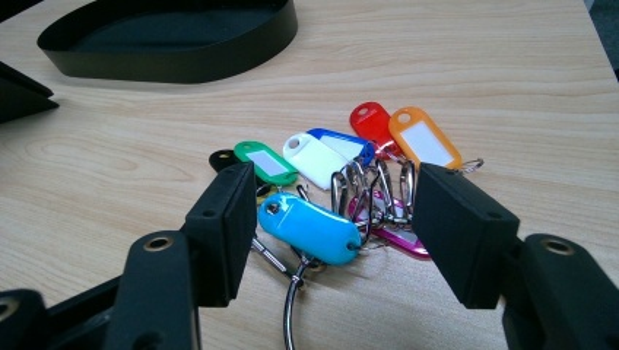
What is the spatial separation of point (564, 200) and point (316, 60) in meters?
0.193

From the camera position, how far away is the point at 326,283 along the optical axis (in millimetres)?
138

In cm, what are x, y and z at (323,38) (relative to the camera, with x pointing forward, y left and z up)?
(28.3, -1.3, 12.2)

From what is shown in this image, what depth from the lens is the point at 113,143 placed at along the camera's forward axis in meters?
0.235

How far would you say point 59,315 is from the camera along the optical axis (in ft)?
0.202

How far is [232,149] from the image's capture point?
0.633 feet

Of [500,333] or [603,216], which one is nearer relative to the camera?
[500,333]

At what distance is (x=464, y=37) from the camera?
0.245m

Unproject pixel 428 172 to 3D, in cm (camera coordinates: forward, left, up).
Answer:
(9.2, -3.5, 0.1)

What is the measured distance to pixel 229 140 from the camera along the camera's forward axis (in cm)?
21.2

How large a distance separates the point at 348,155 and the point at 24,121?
29.9cm

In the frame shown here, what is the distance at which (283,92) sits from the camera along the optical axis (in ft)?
0.783

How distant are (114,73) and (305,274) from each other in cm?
27.8

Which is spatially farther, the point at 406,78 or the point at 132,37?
the point at 132,37

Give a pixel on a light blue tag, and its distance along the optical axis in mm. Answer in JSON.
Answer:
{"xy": [310, 226], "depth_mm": 138}

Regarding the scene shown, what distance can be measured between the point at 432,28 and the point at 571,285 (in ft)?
0.842

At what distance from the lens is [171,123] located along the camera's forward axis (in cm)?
23.8

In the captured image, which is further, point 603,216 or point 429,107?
point 429,107
